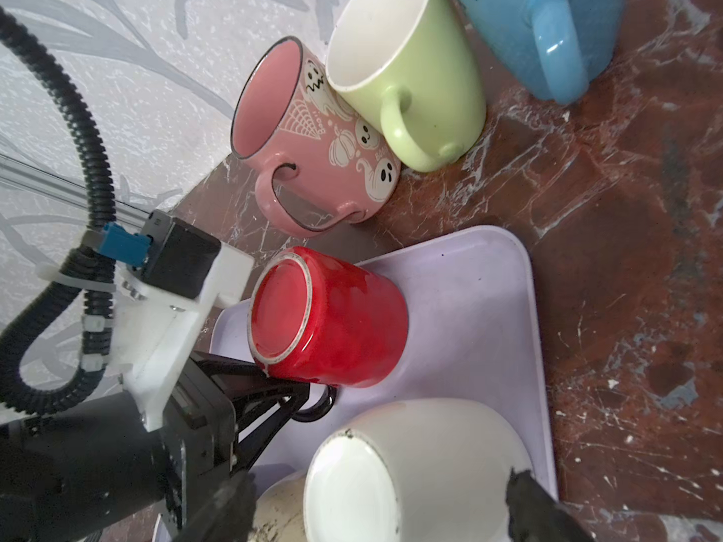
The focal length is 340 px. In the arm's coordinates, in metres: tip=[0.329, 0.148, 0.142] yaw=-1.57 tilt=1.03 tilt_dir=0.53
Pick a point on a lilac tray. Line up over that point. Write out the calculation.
Lilac tray: at (460, 276)
Where the gripper would land: (449, 473)
Error right in the image ≈ -0.025 m, after correcting for the viewing angle (in raw pixels, the point is right of the landing spot)
Error up in the image ≈ 0.109 m
Image right, in the arm's axes = (cos(yaw), sin(yaw)) = (cos(-1.57), sin(-1.57)) = (0.001, -1.000)
Image up, in the arm's axes = (-sin(yaw), cos(yaw)) = (1.000, 0.001)
Move = error right × image right + error up × image up = -0.025 × (0.001, -1.000) + 0.109 × (1.000, 0.001) = (0.109, 0.025) m
Target = tip + move = (0.329, 0.148) + (0.109, 0.025) = (0.438, 0.173) m
Length of the move = √(0.109² + 0.025²) = 0.112 m
Lined up already (within 0.02 m)? 0.112 ≥ 0.02, so no
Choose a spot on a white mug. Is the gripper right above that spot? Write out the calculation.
White mug: at (407, 514)
Where the gripper would land: (449, 473)
Error right in the image ≈ -0.008 m
Error up in the image ≈ -0.011 m
Image right, in the arm's axes = (cos(yaw), sin(yaw)) = (cos(-1.57), sin(-1.57)) = (0.001, -1.000)
Image up, in the arm's axes = (-sin(yaw), cos(yaw)) = (1.000, 0.001)
Move = error right × image right + error up × image up = -0.008 × (0.001, -1.000) + (-0.011) × (1.000, 0.001) = (-0.011, 0.008) m
Target = tip + move = (0.329, 0.148) + (-0.011, 0.008) = (0.318, 0.156) m
Length of the move = √((-0.011)² + 0.008²) = 0.014 m
Lined up (within 0.02 m)? 0.014 < 0.02, so yes
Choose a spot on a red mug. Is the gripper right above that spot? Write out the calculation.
Red mug: at (327, 312)
Where the gripper would land: (449, 473)
Error right in the image ≈ -0.077 m
Error up in the image ≈ 0.077 m
Image right, in the arm's axes = (cos(yaw), sin(yaw)) = (cos(-1.57), sin(-1.57)) = (0.001, -1.000)
Image up, in the arm's axes = (-sin(yaw), cos(yaw)) = (1.000, 0.001)
Move = error right × image right + error up × image up = -0.077 × (0.001, -1.000) + 0.077 × (1.000, 0.001) = (0.077, 0.077) m
Target = tip + move = (0.329, 0.148) + (0.077, 0.077) = (0.406, 0.225) m
Length of the move = √(0.077² + 0.077²) = 0.109 m
Lined up (within 0.02 m)? 0.109 ≥ 0.02, so no
